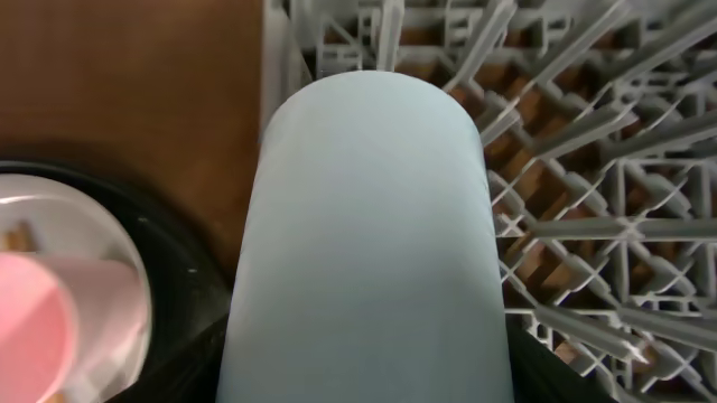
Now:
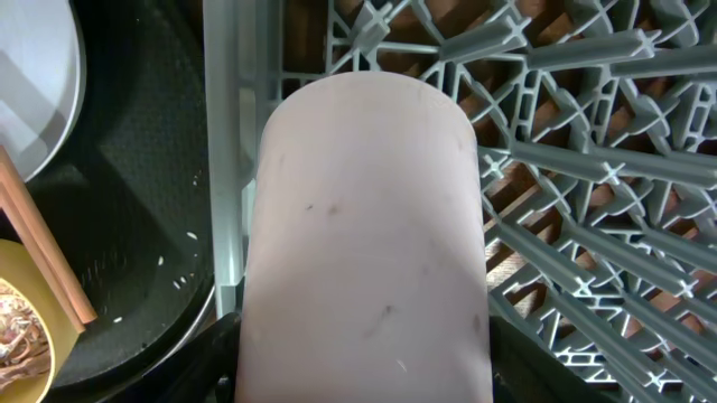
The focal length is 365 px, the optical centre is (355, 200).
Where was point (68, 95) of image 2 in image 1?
[130, 357]
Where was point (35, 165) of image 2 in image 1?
out of view
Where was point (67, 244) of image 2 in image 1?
out of view
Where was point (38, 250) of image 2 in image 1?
out of view
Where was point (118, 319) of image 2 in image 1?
out of view
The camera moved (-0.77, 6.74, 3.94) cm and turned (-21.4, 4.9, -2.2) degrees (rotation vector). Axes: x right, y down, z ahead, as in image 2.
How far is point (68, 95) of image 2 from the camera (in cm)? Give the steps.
In image 1: (130, 357)
Lens distortion: small
Corrected for the turn = (130, 357) rotated by (21.4, -4.9, 2.2) degrees = (102, 207)
Parallax in y = 207 - 95 = 112 px
Pixels from centre = 207 - 200 = 7 px
Depth = (focal length * move down - pixels from centre * move ahead) / parallax = (365 * 6.74 - 7 * 3.94) / 112 = (2460.1 - 27.58) / 112 = 2432.52 / 112 = 21.7 cm
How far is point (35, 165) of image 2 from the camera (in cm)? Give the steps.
In image 1: out of view, so can't triangulate
Estimated depth ~ 21.1 cm
